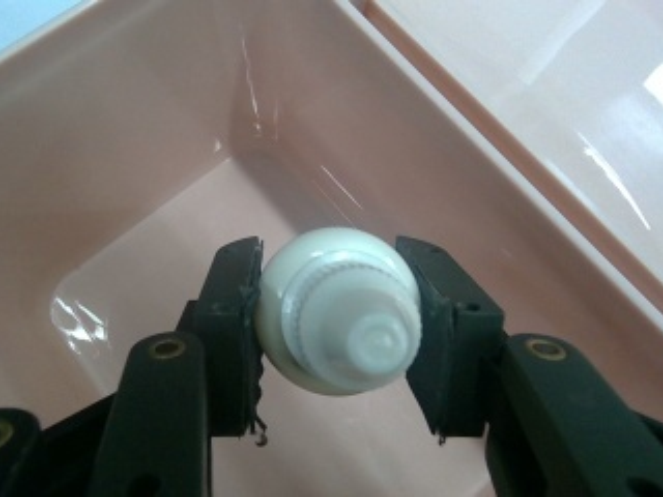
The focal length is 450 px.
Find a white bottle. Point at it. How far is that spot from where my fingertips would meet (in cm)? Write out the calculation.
Where the fingertips would meet: pixel (324, 274), depth ≈ 11.2 cm
White bottle: pixel (338, 311), depth ≈ 7.6 cm
Forward = object depth - fingertip depth = 7.6 - 11.2 = -3.6 cm
Right of the fingertips ≈ -0.1 cm
Down from the fingertips ≈ 0.4 cm
Distance = sqrt(forward^2 + right^2 + down^2) = sqrt((-3.6)^2 + (-0.1)^2 + 0.4^2) = 3.6 cm
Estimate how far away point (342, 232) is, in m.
0.09
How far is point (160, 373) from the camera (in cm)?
6.4
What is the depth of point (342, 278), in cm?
7.8
